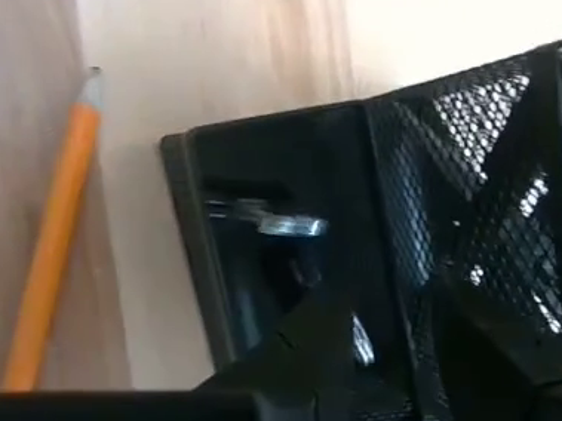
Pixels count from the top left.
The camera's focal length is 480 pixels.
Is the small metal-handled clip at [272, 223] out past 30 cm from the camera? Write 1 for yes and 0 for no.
0
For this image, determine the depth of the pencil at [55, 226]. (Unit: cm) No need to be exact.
14 cm
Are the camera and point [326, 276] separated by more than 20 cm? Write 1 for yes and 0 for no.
0
